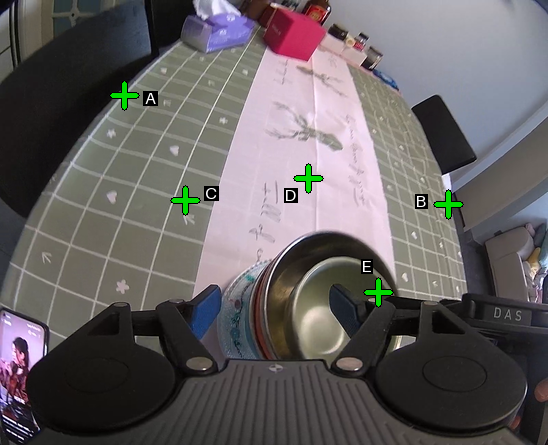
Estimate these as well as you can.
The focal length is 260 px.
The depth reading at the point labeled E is 7.8 inches.
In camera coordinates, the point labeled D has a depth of 15.6 inches.
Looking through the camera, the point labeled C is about 11.6 inches away.
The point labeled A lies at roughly 12.7 inches from the camera.
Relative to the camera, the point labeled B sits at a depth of 23.2 inches.
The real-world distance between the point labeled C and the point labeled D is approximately 7.7 inches.
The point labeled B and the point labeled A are 31.1 inches apart.
